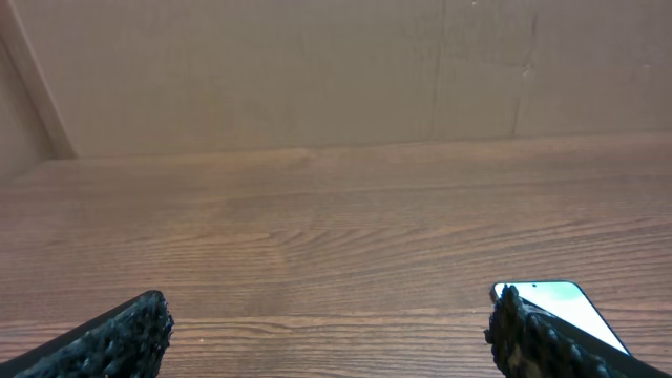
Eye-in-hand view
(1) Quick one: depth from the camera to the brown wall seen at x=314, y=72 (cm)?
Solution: 57 centimeters
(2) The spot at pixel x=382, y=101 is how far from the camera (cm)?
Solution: 59 centimeters
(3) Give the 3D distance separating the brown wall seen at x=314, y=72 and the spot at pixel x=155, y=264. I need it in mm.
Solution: 378 millimeters
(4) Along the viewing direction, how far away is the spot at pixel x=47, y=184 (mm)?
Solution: 574 millimeters
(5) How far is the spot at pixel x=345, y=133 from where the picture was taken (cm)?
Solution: 62 centimeters
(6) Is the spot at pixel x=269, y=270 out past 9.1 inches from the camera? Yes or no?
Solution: yes
